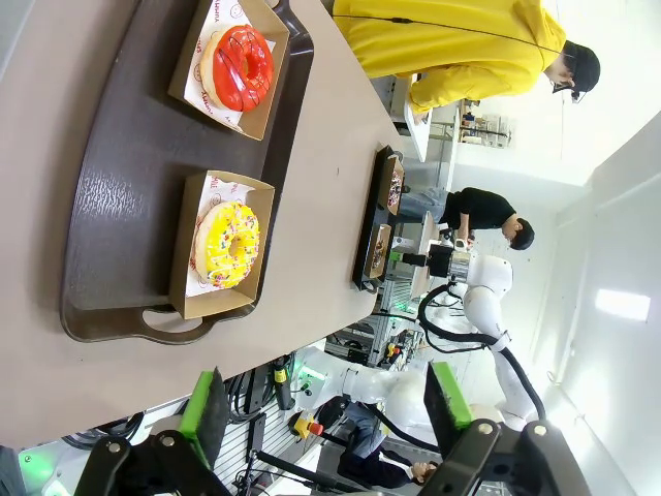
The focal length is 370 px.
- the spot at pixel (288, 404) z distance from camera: 1.005 meters.
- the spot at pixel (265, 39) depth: 0.383 meters.
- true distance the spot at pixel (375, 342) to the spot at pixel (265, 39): 2.505 meters.
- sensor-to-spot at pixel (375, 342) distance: 2.682 meters.
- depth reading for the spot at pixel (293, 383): 1.079 meters.
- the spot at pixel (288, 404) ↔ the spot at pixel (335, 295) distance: 0.397 meters.
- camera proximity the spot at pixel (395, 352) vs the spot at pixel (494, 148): The spot at pixel (395, 352).
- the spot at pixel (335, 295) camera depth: 0.840 meters.
